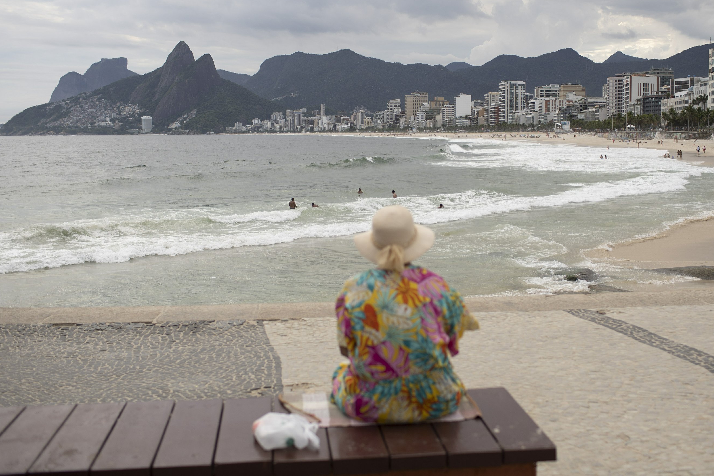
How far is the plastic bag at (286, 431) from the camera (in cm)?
252.7
